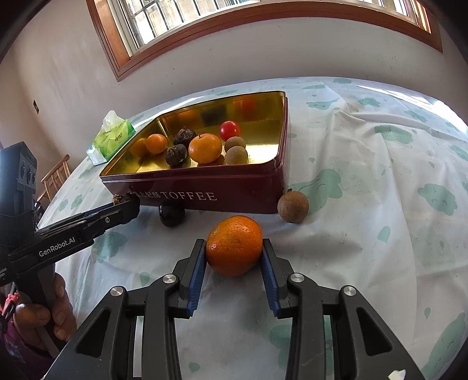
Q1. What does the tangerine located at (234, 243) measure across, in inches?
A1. approximately 1.4 in

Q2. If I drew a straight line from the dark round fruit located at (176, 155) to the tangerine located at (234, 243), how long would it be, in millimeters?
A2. approximately 173 mm

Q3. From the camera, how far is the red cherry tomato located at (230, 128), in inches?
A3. approximately 8.7 in

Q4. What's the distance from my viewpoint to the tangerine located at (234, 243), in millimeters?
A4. approximately 102 mm

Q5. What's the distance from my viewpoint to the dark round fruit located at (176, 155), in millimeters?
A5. approximately 231 mm

